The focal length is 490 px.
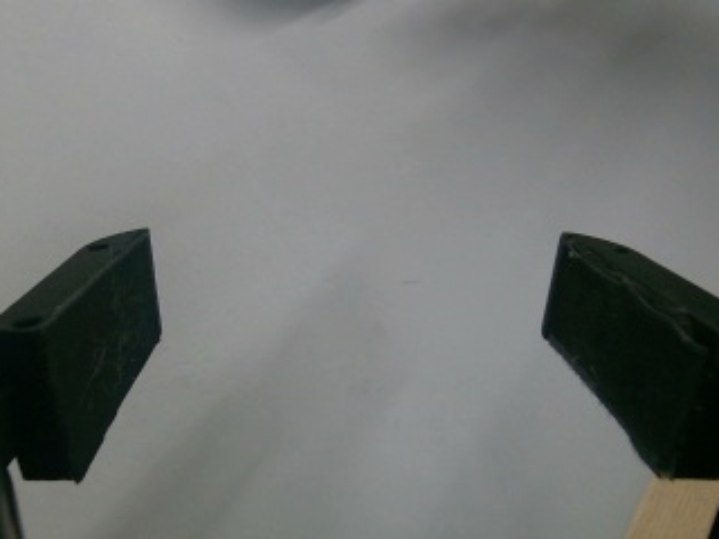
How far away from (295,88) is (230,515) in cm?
17.9

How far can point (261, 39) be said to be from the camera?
23.9 centimetres

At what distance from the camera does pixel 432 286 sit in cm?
18.5

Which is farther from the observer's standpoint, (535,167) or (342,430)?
(535,167)

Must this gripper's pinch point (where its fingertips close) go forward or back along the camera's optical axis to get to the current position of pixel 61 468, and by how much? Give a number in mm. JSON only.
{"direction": "back", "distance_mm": 38}

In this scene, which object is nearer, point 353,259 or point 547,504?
point 547,504

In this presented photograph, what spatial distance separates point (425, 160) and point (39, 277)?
15.9cm

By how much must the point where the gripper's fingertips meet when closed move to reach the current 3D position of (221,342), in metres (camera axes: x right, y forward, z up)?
(-0.041, 0.048, -0.028)

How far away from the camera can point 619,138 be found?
0.843ft

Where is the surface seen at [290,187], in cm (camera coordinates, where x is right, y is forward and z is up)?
(-2.8, 19.5, 3.3)

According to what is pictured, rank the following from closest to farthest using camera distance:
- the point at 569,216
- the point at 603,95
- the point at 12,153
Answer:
1. the point at 12,153
2. the point at 569,216
3. the point at 603,95

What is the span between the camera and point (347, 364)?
0.529 ft

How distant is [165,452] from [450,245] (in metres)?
0.13

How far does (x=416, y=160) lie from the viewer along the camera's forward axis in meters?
0.22

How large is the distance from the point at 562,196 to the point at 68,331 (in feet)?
0.69

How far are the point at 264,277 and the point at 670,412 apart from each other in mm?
126

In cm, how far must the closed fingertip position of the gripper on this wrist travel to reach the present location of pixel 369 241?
8.2

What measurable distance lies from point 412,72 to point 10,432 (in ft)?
0.77

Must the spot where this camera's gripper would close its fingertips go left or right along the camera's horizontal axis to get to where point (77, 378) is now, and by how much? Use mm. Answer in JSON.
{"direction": "left", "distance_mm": 40}

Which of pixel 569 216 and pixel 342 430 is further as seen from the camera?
pixel 569 216

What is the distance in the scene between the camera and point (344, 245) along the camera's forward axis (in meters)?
0.19

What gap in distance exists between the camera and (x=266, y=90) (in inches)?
8.69

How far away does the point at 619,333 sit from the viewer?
0.09 m

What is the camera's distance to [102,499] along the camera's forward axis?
12.5 centimetres

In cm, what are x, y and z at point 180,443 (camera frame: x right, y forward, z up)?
(-5.2, 13.7, -5.0)

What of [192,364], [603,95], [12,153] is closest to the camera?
[192,364]

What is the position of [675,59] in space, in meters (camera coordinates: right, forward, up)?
(0.192, 0.312, 0.129)
